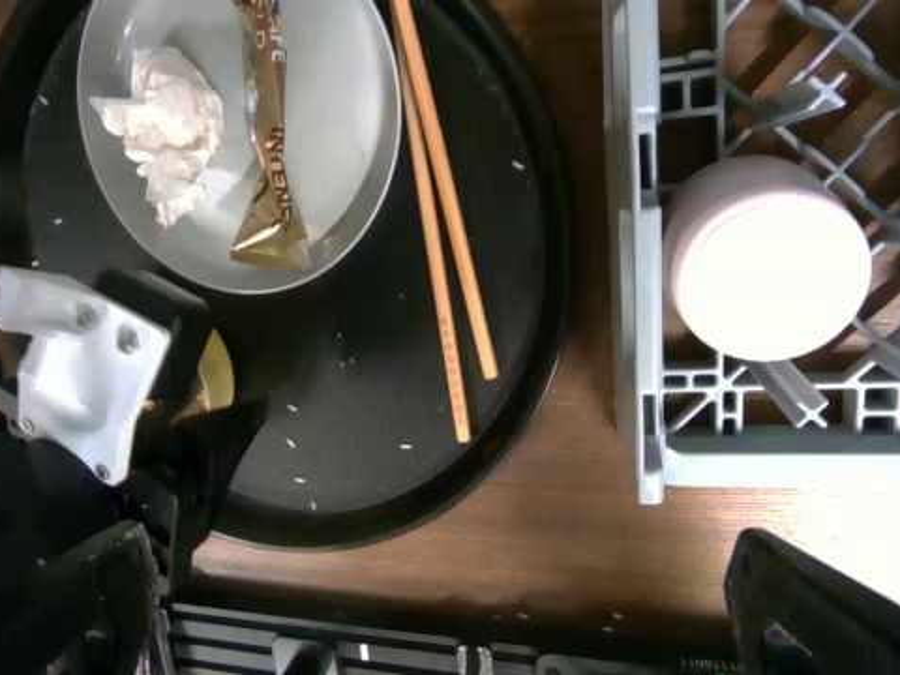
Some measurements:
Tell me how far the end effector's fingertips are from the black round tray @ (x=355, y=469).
0.283 metres
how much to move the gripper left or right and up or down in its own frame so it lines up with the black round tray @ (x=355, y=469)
left: 0.048 metres, down: 0.157 metres
